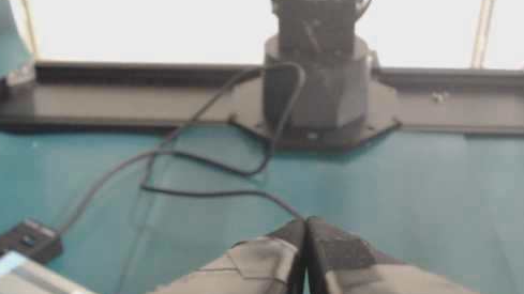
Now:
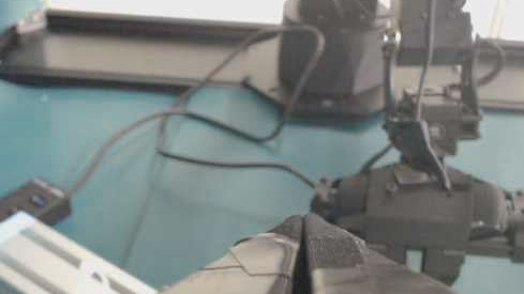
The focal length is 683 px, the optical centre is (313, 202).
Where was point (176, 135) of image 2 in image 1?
[164, 173]
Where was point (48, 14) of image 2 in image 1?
[37, 66]
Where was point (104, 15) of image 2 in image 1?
[91, 64]
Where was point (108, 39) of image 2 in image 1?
[96, 86]
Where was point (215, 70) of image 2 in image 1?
[201, 110]
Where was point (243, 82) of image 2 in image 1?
[229, 121]
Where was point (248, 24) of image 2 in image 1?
[232, 66]
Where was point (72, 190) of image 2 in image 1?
[63, 230]
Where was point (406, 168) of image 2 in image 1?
moved
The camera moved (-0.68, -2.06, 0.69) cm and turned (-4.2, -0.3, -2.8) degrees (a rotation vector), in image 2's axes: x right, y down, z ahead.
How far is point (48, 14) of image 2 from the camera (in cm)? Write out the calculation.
Same point in image 1: (37, 66)
Lens distortion: small
With the camera's turn undone = (37, 66) rotated by (4.2, 0.3, 2.8) degrees = (44, 0)
Disparity in y = 0 − 14 = -14 px
Pixels from centre = 0 − 202 = -202 px
Depth = (focal length × move down − pixels from centre × move ahead) / disparity = (683 × (-2.06) − (-202) × 0.69) / (-14) = (-1406.98 − (-139.38)) / (-14) = -1267.6 / (-14) = 90.5 cm
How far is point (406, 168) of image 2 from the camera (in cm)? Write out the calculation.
Same point in image 1: it moved, so can't triangulate
Depth ≈ 43.9 cm
